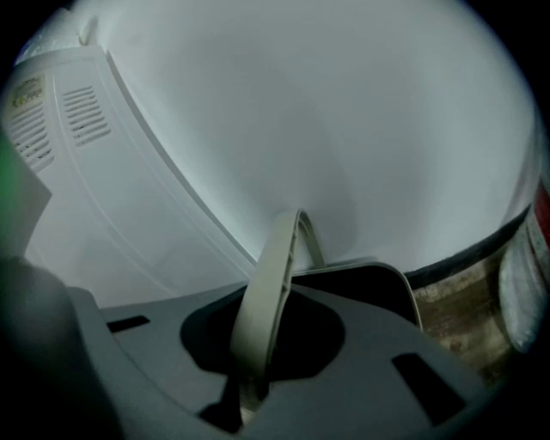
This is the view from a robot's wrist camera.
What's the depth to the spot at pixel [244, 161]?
12.1 centimeters.
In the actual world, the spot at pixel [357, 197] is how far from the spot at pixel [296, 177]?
Around 6.3 centimeters.
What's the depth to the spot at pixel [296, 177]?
About 11.9 centimeters from the camera.
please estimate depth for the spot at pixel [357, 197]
The camera is 11.3 centimeters from the spot at pixel [357, 197].
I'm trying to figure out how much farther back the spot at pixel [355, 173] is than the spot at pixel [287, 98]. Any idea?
Something like 2.1 centimeters.
